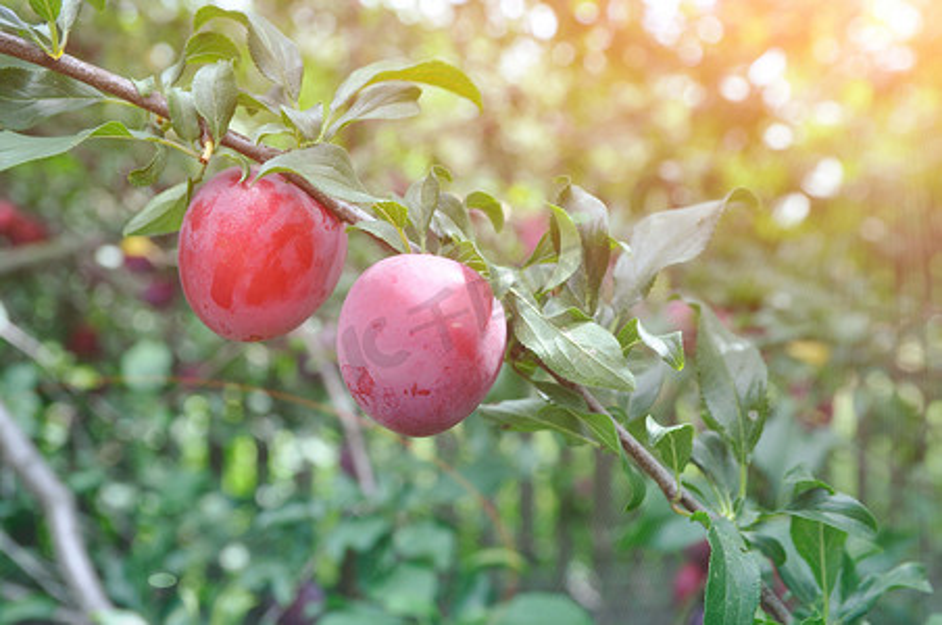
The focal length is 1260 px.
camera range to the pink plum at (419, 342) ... 0.31 m.
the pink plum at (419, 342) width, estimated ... 0.04 m.
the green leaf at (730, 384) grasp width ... 0.02 m.
